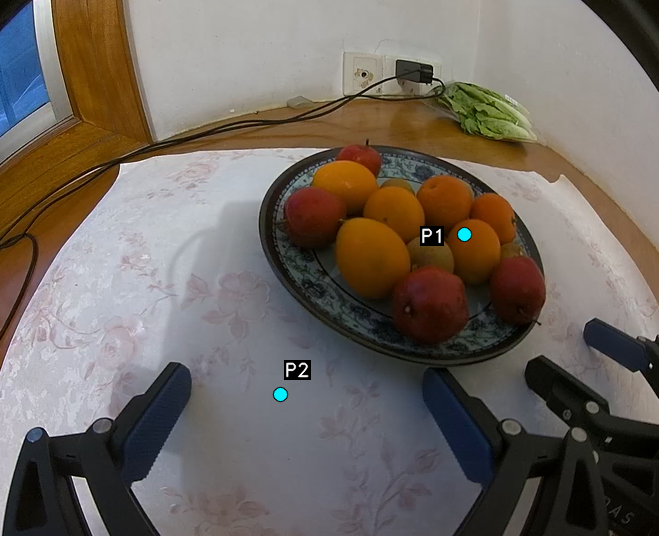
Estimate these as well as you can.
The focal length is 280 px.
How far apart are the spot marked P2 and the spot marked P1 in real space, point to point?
116 millimetres

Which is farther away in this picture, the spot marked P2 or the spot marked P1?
The spot marked P1

